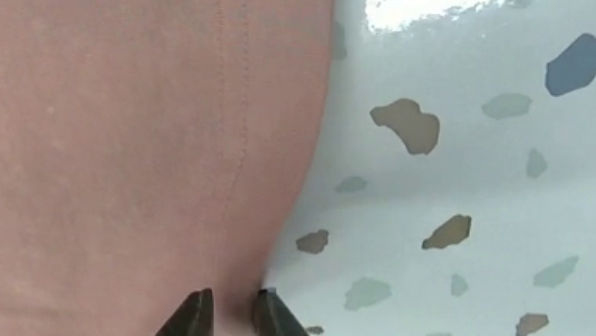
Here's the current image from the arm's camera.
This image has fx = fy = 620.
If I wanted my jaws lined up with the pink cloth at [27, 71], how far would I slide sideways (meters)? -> Left by 0.053m.
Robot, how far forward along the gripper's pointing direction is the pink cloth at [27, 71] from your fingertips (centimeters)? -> 5.0cm.
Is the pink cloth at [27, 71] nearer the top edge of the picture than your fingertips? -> Yes.
